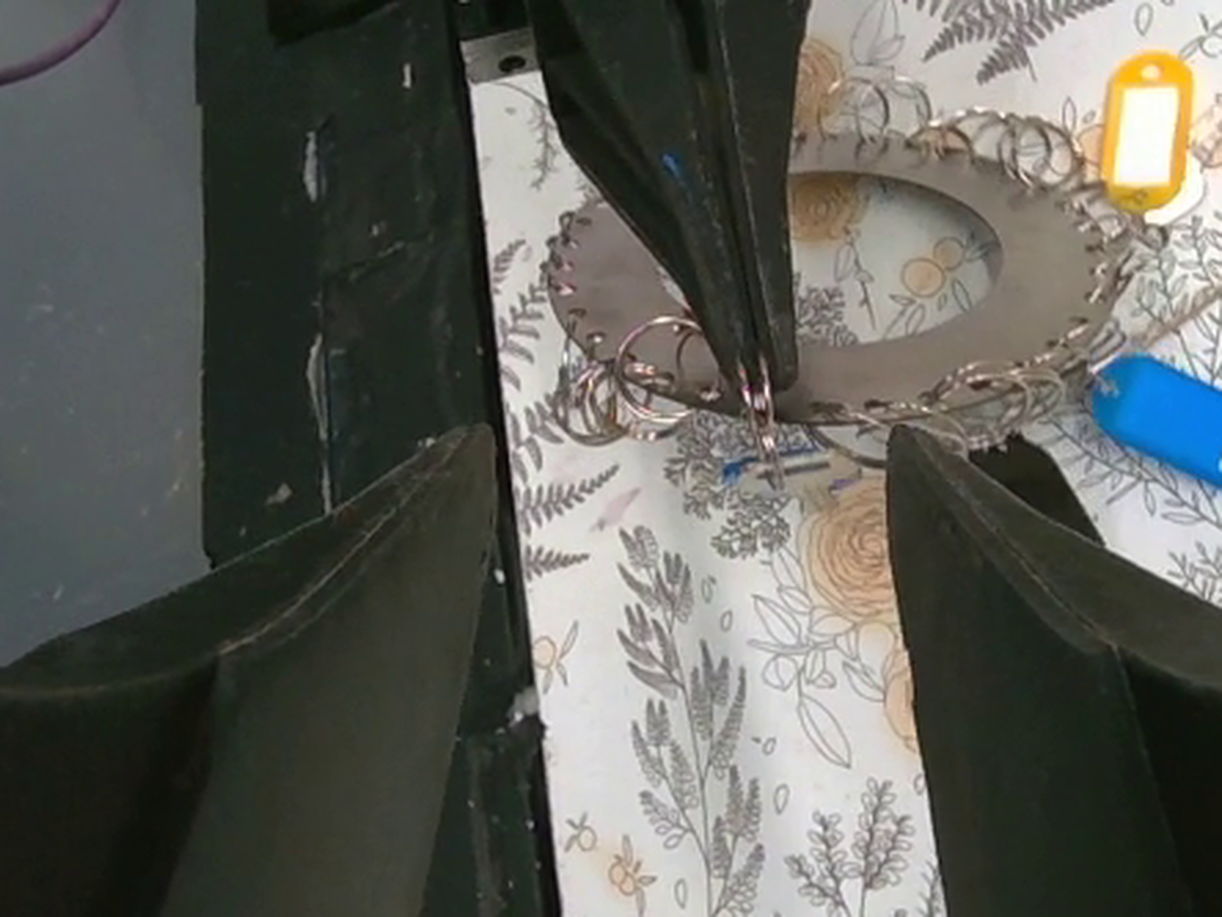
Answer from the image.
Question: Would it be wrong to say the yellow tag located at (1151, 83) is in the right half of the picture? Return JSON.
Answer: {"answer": "no"}

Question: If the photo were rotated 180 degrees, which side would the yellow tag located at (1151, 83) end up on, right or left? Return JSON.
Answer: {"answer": "left"}

